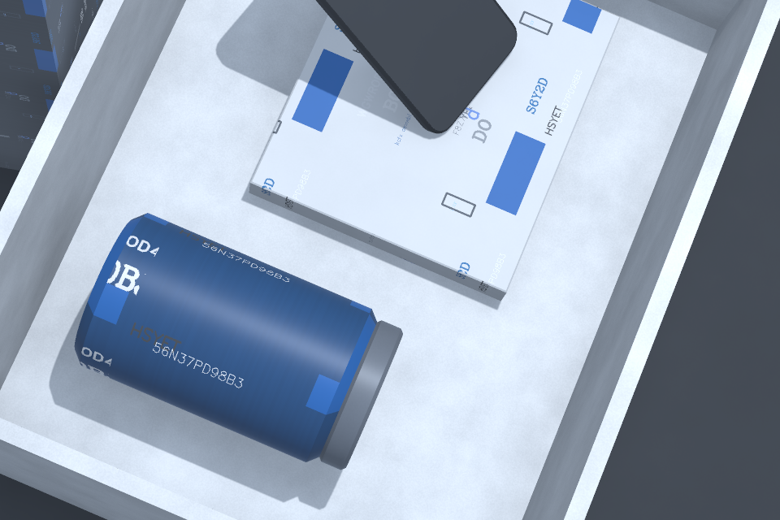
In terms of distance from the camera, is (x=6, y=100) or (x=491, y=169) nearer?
(x=6, y=100)

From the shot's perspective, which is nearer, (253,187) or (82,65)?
(82,65)

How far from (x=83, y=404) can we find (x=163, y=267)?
11.0 centimetres

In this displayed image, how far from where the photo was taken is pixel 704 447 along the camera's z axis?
110.0 centimetres

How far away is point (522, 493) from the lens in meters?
1.081

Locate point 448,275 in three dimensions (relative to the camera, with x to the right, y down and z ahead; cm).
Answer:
(3.2, 0.9, 109.9)

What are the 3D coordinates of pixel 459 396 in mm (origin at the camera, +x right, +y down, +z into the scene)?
(38, 74, 1090)

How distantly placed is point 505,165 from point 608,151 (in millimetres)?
68

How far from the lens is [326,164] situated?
1.091 metres

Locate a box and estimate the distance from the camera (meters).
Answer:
(450,177), 1.095 meters

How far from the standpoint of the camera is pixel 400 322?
3.599 ft

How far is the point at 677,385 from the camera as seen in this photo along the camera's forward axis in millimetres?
1106

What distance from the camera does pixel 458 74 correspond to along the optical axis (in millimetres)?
1089

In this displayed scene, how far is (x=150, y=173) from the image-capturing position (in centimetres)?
110.3

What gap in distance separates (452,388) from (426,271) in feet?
0.218

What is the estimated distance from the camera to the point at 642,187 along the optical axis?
3.701 ft

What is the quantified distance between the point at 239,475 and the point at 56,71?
0.260 metres
